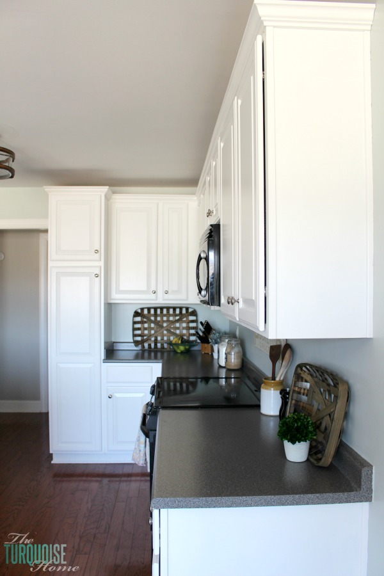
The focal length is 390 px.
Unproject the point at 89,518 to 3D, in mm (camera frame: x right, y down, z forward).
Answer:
(-656, 1470, 2490)

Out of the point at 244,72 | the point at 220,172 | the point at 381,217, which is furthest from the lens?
the point at 220,172

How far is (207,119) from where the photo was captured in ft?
7.74

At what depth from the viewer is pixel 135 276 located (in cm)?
348

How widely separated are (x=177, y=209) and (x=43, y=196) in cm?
137

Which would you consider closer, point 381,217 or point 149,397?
point 381,217

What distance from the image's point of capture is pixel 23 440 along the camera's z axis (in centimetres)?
379

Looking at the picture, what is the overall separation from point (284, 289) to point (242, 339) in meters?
2.03

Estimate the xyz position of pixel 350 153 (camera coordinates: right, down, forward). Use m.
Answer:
(0.45, -0.38, 1.11)

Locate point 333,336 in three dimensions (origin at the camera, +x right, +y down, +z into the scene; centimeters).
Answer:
(40, 14, 111)

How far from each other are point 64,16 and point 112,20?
0.18m

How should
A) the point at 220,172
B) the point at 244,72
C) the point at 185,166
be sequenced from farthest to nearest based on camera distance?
the point at 185,166 > the point at 220,172 > the point at 244,72

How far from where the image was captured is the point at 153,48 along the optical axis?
1681mm

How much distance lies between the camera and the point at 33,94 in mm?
2074

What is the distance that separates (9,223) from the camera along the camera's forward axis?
371 centimetres

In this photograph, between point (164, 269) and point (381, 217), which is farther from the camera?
point (164, 269)

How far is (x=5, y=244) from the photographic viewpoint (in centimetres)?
462

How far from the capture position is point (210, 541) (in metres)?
1.08

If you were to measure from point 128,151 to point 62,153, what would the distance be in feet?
1.73

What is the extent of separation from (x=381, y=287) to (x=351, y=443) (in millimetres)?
513

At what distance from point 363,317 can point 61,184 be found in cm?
341

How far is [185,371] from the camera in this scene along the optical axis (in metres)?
2.72

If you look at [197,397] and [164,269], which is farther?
[164,269]
